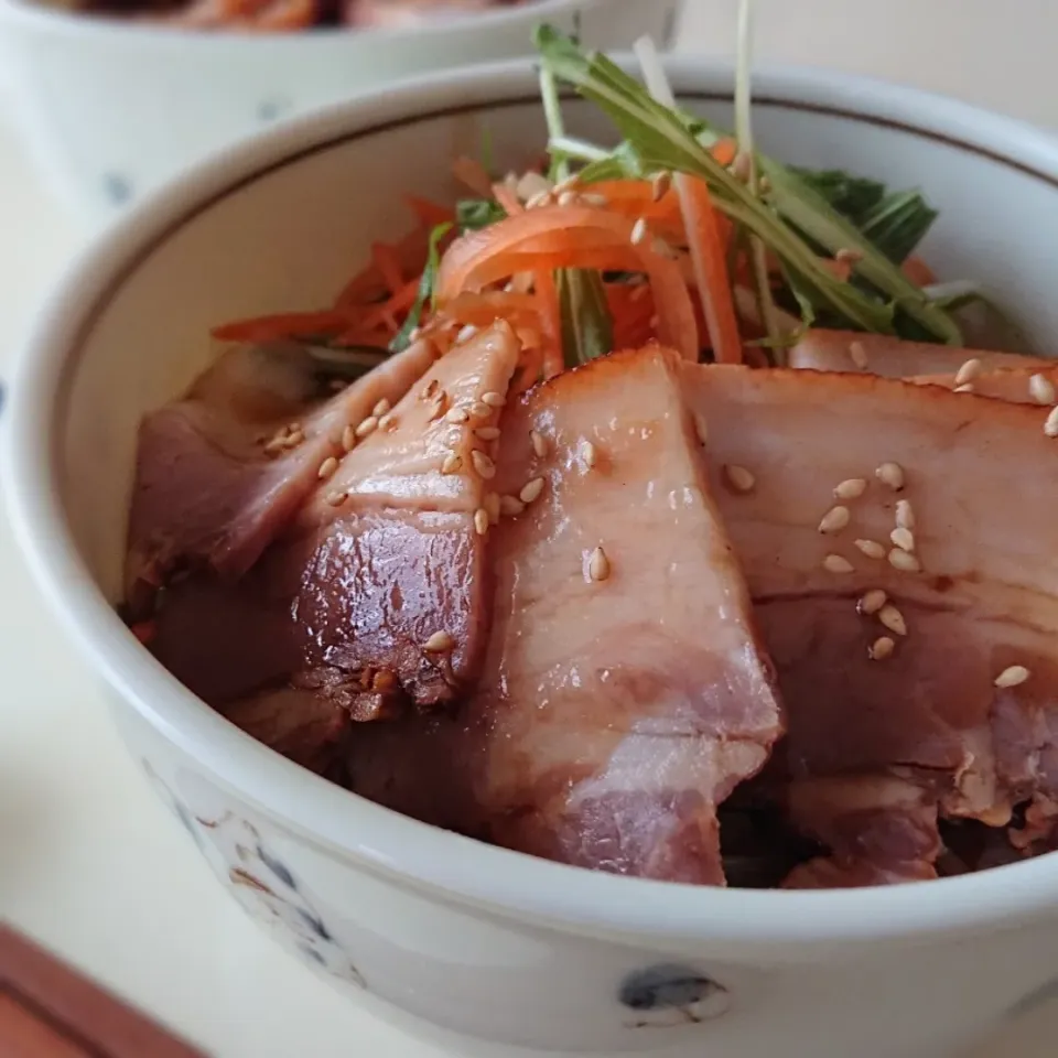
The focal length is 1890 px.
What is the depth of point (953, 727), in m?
0.201
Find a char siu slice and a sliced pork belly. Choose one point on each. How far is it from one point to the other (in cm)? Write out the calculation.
Char siu slice: at (233, 463), depth: about 23.2 cm
Sliced pork belly: at (614, 635), depth: about 19.8 cm
Difference in the image plane: about 4.9 cm
Depth difference = 23.2 - 19.8 = 3.4 cm
Straight-line distance = sqrt(difference in the image plane^2 + depth difference^2) = sqrt(4.9^2 + 3.4^2) = 6.0 cm
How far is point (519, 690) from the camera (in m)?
0.198
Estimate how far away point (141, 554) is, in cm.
21.9
